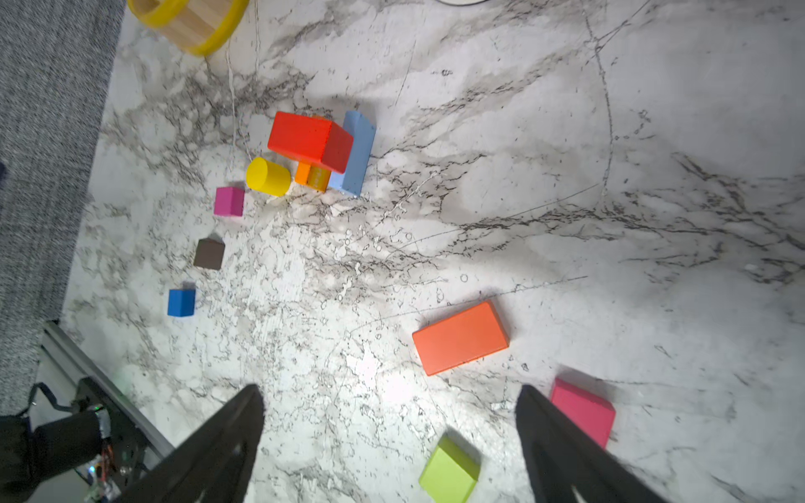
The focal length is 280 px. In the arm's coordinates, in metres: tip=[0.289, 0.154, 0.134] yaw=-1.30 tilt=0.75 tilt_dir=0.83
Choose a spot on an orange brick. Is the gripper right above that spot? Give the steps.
Orange brick: pixel (461, 338)
Going straight down, the gripper lands at: (458, 344)
Offset right in the image ~ 0.002 m
Offset up in the image ~ 0.005 m
Image right, in the arm's axes = (cos(yaw), sin(yaw)) = (cos(-1.30), sin(-1.30)) = (0.267, -0.964)
Image up, in the arm's axes = (-sin(yaw), cos(yaw)) = (0.964, 0.267)
Move = offset right * image right + offset up * image up = 0.002 * (0.267, -0.964) + 0.005 * (0.964, 0.267) = (0.005, -0.001) m
Goal = tip + move = (0.289, 0.154) + (0.005, -0.001) = (0.294, 0.153) m
Length of the move = sqrt(0.005**2 + (-0.001)**2) = 0.005 m
Lined up (within 0.02 m)? 0.005 < 0.02, so yes
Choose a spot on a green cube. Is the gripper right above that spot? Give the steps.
Green cube: pixel (450, 472)
Going straight down, the gripper lands at: (458, 344)
Offset right in the image ~ -0.009 m
Offset up in the image ~ -0.077 m
Image right, in the arm's axes = (cos(yaw), sin(yaw)) = (cos(-1.30), sin(-1.30)) = (0.267, -0.964)
Image up, in the arm's axes = (-sin(yaw), cos(yaw)) = (0.964, 0.267)
Move = offset right * image right + offset up * image up = -0.009 * (0.267, -0.964) + (-0.077) * (0.964, 0.267) = (-0.077, -0.012) m
Goal = tip + move = (0.289, 0.154) + (-0.077, -0.012) = (0.212, 0.142) m
Length of the move = sqrt((-0.077)**2 + (-0.012)**2) = 0.078 m
Lined up (within 0.02 m)? 0.078 >= 0.02, so no
